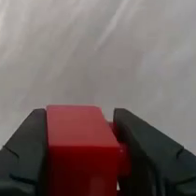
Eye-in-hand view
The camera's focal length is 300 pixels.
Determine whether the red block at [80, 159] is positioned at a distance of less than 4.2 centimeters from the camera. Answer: No
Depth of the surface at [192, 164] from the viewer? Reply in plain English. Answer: The surface at [192, 164] sits 7.3 centimeters from the camera.
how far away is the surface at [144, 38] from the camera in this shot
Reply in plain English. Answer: Along the camera's viewing axis, the surface at [144, 38] is 15.8 centimeters out.
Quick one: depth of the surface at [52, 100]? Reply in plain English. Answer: The photo places the surface at [52, 100] at a depth of 15.4 centimeters.
